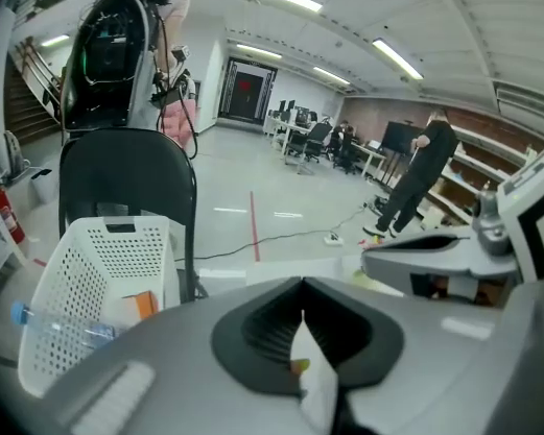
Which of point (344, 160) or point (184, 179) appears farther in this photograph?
point (344, 160)

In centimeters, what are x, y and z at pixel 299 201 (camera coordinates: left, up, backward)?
(-32.0, 18.5, -183.7)

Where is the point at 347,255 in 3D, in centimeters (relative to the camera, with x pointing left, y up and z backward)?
(-62.6, -33.3, -123.2)

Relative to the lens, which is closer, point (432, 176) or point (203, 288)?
point (203, 288)

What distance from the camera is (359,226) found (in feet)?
5.358

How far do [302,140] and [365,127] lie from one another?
3.163 m

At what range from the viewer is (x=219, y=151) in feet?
8.964

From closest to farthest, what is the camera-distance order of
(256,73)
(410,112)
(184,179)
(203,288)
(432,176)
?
(184,179) < (203,288) < (432,176) < (410,112) < (256,73)

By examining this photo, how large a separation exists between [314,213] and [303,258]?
27.24 inches

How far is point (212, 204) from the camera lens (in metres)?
1.447

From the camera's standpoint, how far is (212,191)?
5.343 feet

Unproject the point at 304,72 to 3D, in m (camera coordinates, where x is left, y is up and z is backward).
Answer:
(-0.882, 4.741, -3.820)

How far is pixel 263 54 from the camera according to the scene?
3.334 meters

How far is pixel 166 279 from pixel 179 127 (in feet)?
5.833

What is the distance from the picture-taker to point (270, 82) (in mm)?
4089

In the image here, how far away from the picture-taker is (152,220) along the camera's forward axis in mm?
323

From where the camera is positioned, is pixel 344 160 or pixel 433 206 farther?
pixel 344 160

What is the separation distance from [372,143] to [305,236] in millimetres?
4072

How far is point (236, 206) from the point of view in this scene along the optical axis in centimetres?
151.7

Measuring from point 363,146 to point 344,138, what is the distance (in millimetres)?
936

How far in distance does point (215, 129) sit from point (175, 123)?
3.506m

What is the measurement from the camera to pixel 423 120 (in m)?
2.239

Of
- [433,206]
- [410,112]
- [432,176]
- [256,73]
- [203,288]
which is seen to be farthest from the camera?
[256,73]
